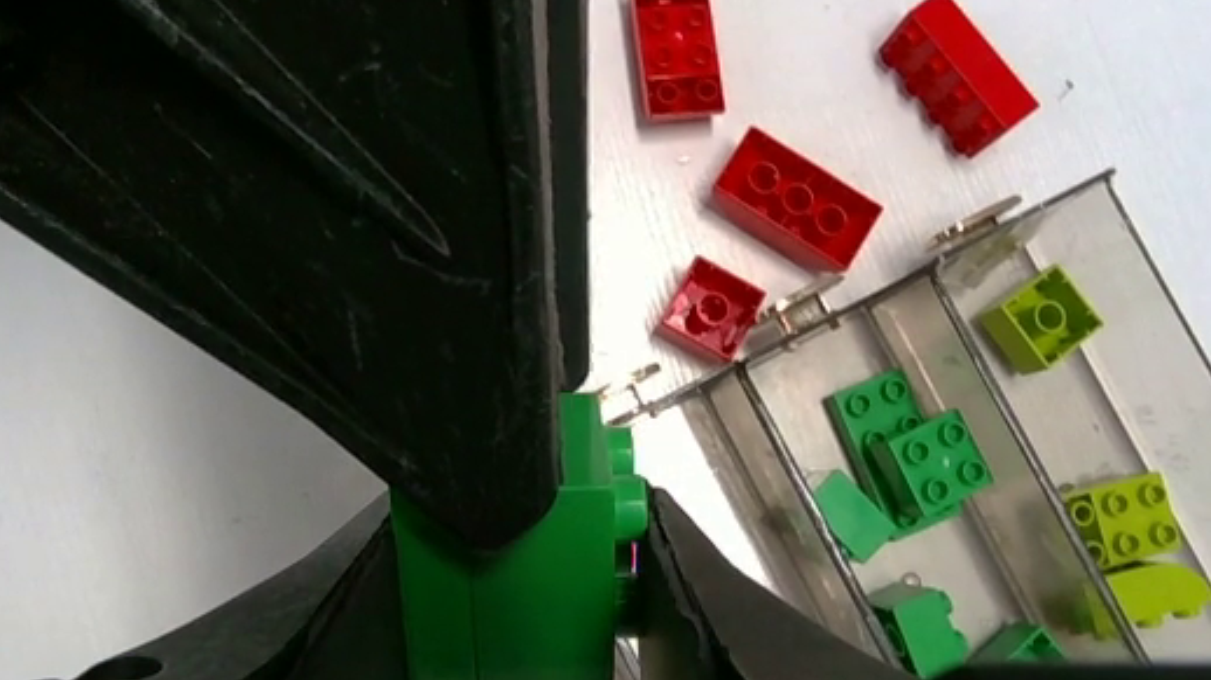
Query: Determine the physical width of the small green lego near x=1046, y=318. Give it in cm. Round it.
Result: 4cm
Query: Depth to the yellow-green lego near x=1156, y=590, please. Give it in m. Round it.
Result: 0.35m
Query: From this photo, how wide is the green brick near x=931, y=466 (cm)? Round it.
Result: 4cm
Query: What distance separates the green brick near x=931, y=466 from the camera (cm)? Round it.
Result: 34cm
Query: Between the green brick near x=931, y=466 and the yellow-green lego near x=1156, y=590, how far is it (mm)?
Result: 101mm
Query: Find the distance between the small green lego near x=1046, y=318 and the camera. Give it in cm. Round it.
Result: 38cm
